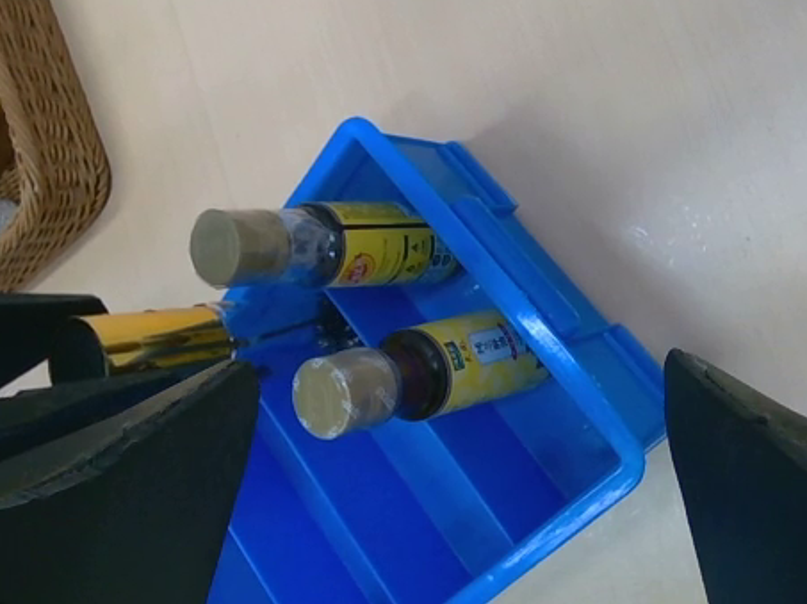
What's the left-right separation from the fingertips to the cap at (346, 391)? Tell me briefly.
Answer:
My estimate is 3.9 cm to the left.
quick check: the blue tray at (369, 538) left or right of the tool tip
Tell me briefly.
Answer:
For the blue tray, it's left.
How long is a straight line from the fingertips to the bottle at (440, 366)? Tell me briefly.
Answer:
12.3 cm from the fingertips.
How far does the arm still need to advance before the fingertips are even with the cap at (346, 391)? Tell me briefly.
Answer:
3.9 cm along the approach axis.
Tool tip moves 10 cm along its heading. Still short of the blue tray afterwards?
Answer:
No
